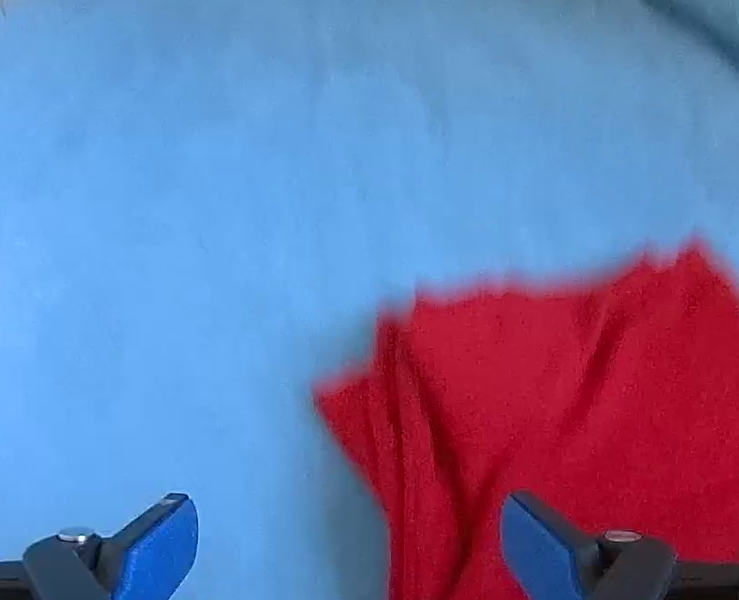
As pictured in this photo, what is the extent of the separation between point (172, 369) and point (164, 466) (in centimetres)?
6.2

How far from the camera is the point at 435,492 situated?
26.2 cm

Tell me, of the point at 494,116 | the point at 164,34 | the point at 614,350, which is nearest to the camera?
the point at 614,350

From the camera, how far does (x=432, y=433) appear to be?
0.290 m

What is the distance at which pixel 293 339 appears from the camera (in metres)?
0.351

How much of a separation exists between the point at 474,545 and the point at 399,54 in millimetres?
625

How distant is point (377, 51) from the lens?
29.23 inches

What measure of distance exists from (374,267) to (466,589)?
0.728 feet

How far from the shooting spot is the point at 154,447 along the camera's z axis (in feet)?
0.950

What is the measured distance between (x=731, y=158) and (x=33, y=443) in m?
0.607

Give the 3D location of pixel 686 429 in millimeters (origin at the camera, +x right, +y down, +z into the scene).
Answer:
(146, 57, 281)

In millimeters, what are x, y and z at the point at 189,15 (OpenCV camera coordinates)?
(-253, -410, 880)

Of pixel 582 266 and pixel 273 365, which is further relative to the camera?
pixel 582 266

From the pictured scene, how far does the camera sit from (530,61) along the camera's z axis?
74.0 cm

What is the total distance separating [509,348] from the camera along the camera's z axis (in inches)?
12.51

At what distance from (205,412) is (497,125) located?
15.54 inches

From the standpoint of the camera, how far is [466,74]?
694 millimetres

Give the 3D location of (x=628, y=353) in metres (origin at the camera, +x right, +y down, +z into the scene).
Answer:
(0.127, 0.024, 0.312)

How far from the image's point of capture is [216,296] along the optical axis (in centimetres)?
37.8

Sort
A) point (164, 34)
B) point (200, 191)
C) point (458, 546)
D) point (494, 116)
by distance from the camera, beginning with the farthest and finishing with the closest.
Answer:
point (164, 34), point (494, 116), point (200, 191), point (458, 546)

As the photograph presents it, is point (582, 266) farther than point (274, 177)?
No

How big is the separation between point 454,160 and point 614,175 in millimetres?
132

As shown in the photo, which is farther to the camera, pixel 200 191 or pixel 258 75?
pixel 258 75
